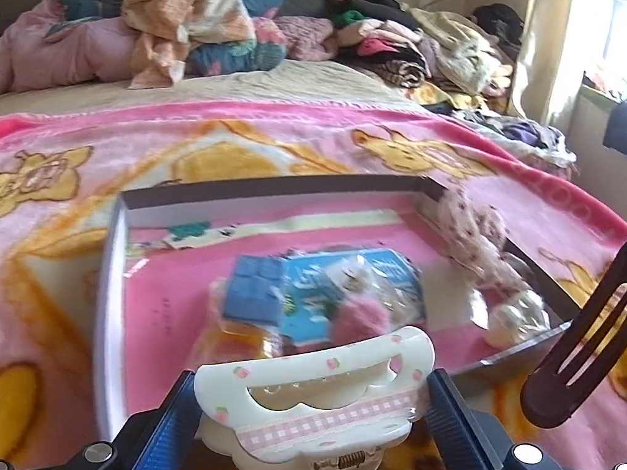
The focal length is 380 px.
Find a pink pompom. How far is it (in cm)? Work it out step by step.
Location: (361, 317)
Edges: (331, 323), (387, 309)
Size in pixels = √((387 - 331)² + (323 - 309)²) = 58 px
Actual size ≈ 3.2 cm
Distance = focal length × actual size / size in pixels = 380 × 3.2 / 58 = 21.0 cm
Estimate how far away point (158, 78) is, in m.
0.867
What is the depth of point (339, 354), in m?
0.109
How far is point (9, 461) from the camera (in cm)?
13.0
